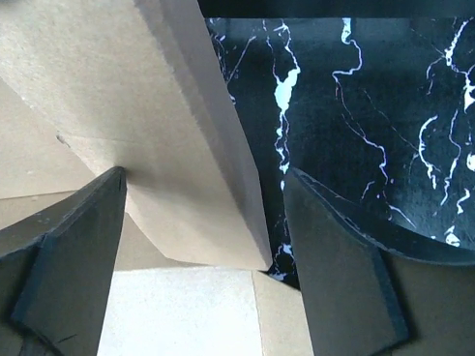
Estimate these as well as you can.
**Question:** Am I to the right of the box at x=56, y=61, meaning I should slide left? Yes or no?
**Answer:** Yes

